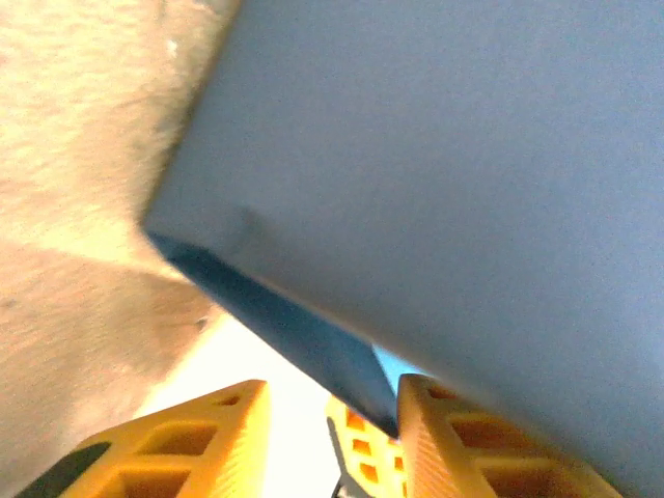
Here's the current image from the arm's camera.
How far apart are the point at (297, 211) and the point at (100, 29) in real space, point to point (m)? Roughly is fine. That's roughly 0.03 m.
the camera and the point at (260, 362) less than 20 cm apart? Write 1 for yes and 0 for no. 1
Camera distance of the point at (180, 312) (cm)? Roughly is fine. 8 cm from the camera.
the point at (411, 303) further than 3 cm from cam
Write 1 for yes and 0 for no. 1
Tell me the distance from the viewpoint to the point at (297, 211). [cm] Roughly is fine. Somewhere near 5 cm.
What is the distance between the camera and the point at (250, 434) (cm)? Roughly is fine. Close to 8 cm.
